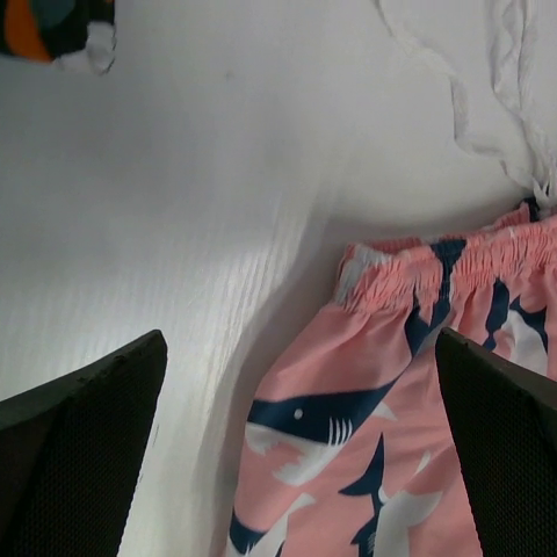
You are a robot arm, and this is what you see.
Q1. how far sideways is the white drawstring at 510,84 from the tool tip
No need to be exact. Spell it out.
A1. ten centimetres to the right

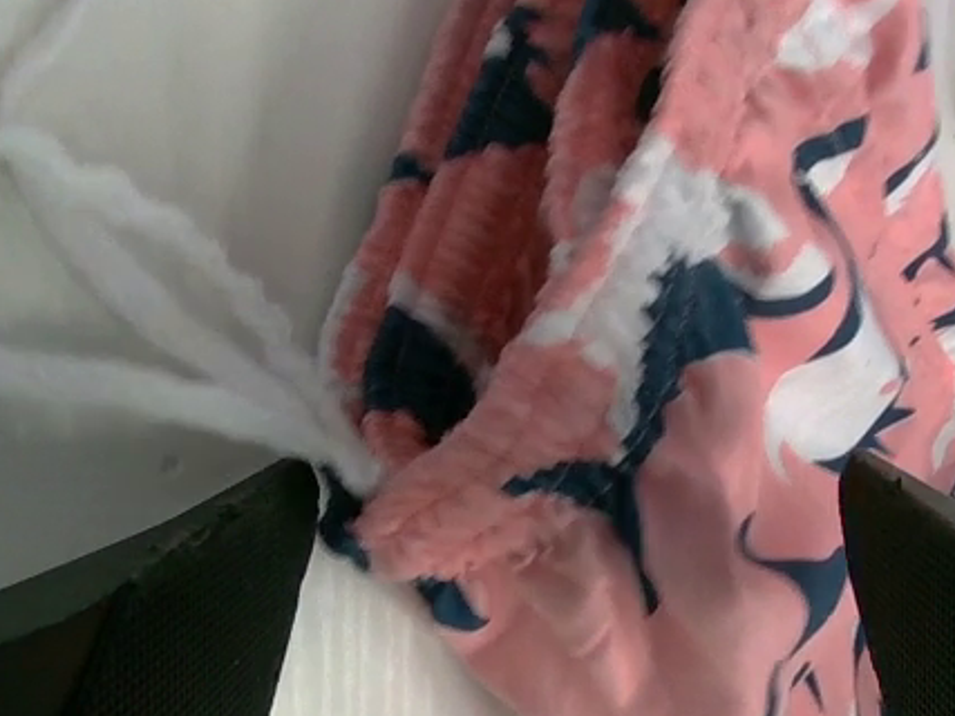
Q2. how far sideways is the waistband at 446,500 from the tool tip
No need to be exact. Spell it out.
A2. two centimetres to the left

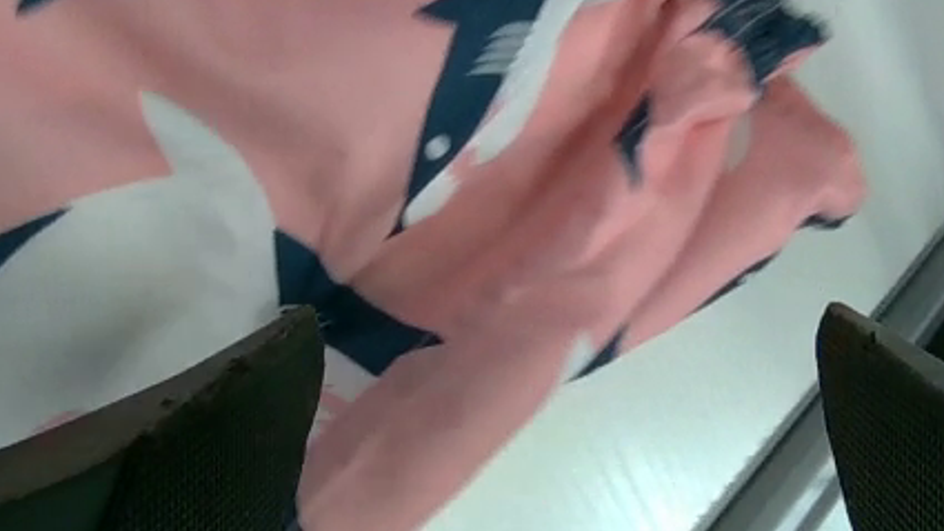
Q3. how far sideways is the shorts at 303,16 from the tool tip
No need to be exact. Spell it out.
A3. five centimetres to the left

